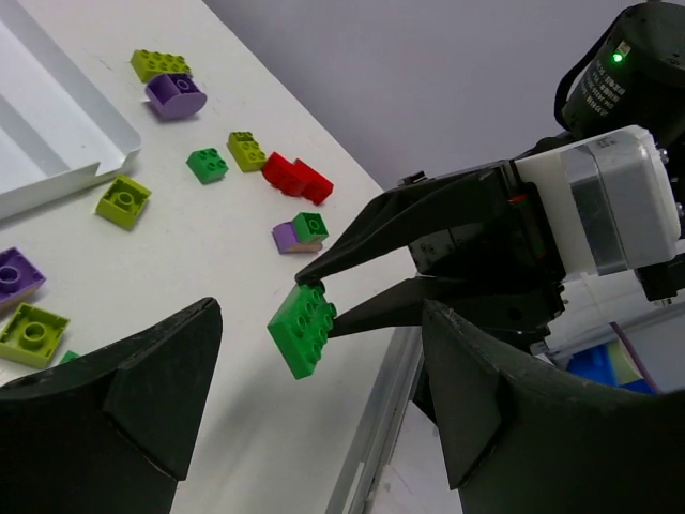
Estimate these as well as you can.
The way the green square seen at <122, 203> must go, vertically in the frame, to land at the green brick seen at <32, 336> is down.
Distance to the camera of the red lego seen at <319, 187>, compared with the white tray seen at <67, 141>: farther.
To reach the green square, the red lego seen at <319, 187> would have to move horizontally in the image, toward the left.
